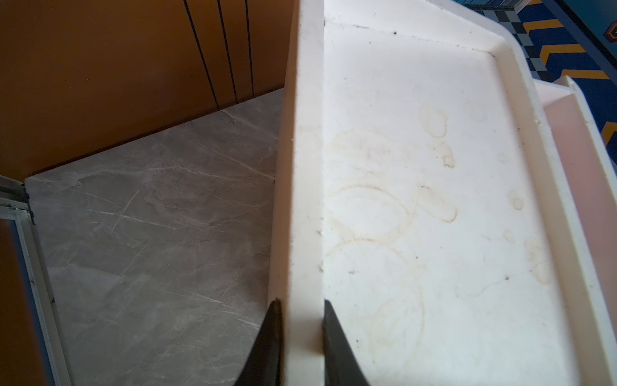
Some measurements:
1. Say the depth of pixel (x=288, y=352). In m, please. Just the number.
0.068
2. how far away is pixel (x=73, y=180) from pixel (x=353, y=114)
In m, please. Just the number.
0.434
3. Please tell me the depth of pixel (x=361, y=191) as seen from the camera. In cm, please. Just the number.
12.7
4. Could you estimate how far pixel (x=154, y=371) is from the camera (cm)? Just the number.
28.7
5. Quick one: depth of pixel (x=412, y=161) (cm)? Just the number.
13.9
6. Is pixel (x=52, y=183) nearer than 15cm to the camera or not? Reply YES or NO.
NO
